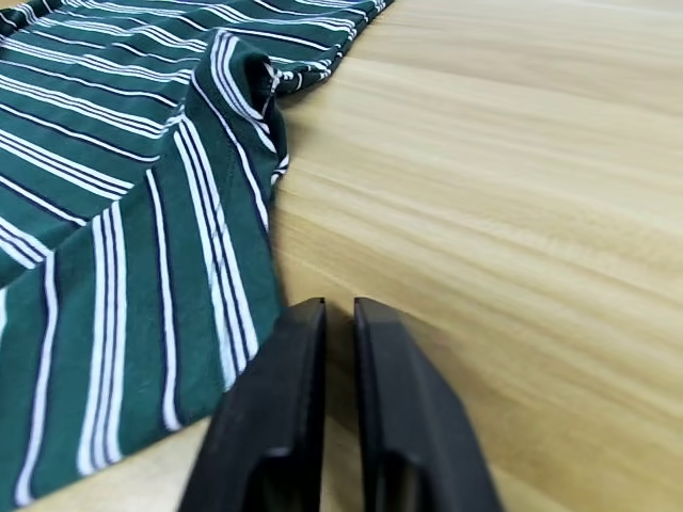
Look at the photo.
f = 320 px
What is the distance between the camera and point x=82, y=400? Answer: Looks like 11.2 cm.
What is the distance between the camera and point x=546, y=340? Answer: Looks like 9.3 cm.
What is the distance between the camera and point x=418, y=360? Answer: Looks like 7.1 cm.
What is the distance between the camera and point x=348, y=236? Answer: Looks like 12.1 cm.
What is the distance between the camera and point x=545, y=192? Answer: Looks like 11.5 cm.
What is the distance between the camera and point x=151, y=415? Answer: Looks like 10.2 cm.
